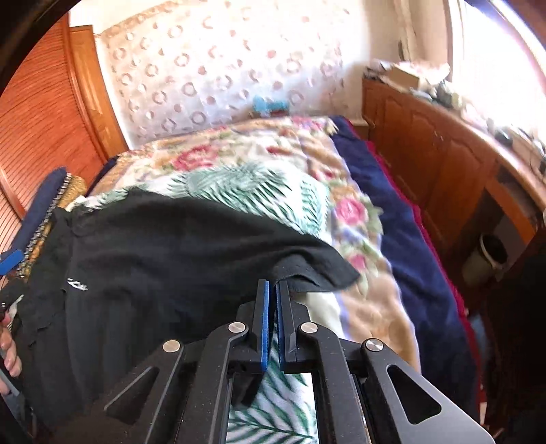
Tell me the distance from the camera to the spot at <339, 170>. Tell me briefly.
750 mm.
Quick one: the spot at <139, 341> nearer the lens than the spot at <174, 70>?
Yes
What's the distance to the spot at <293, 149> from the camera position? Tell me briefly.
890 mm, roughly.
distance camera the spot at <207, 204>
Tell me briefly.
Looks like 255 mm.
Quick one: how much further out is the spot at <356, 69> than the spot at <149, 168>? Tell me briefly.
Roughly 404 mm farther from the camera.
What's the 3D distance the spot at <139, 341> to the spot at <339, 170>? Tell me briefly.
That's roughly 785 mm.
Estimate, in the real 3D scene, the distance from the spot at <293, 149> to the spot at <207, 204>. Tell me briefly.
approx 742 mm
